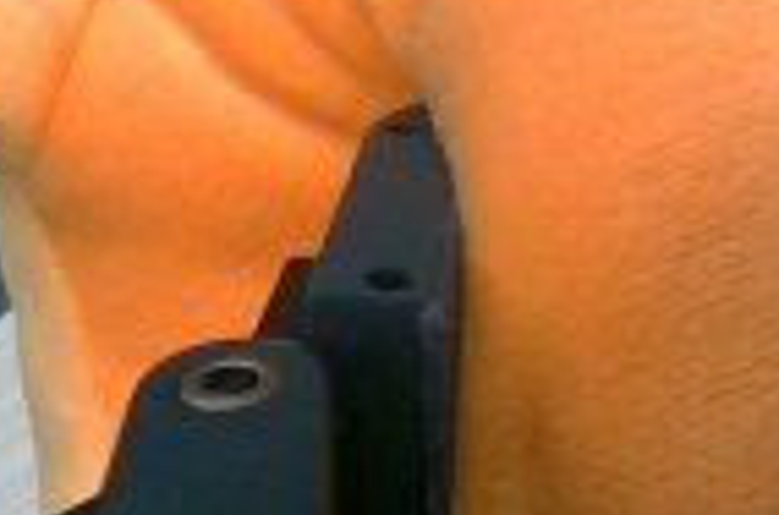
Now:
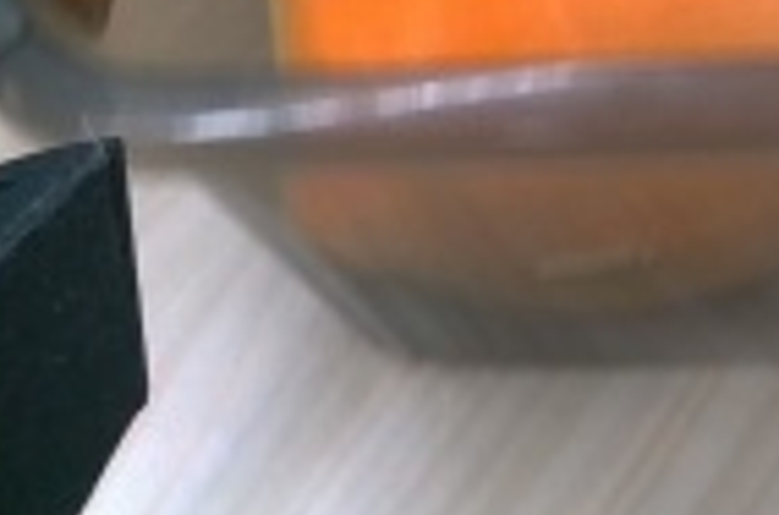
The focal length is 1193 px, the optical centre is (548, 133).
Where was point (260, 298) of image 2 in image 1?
hidden
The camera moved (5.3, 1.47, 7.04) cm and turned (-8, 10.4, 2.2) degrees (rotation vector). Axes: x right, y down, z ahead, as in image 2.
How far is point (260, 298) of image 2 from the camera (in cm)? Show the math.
Match in image 1: hidden, so can't triangulate
Depth ≈ 27.2 cm
